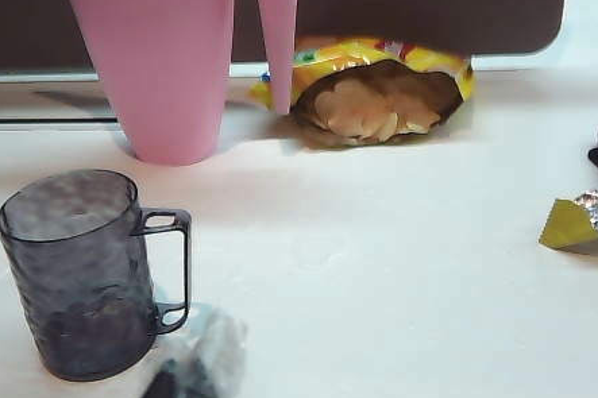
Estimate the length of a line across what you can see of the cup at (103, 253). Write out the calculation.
Actual size ≈ 11.8 cm
Opposite edges: (77, 170), (137, 360)
Apparent size = sqrt((137 - 77)^2 + (360 - 170)^2) = 199 px
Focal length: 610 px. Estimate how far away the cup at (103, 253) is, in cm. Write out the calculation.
Depth = focal length * actual size / apparent size = 610 * 11.8 / 199 = 36.2 cm
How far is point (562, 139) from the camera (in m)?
0.564
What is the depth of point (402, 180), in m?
0.523
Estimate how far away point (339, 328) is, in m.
0.372
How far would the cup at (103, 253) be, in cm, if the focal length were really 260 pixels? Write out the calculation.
Depth = focal length * actual size / apparent size = 260 * 11.8 / 199 = 15.4 cm
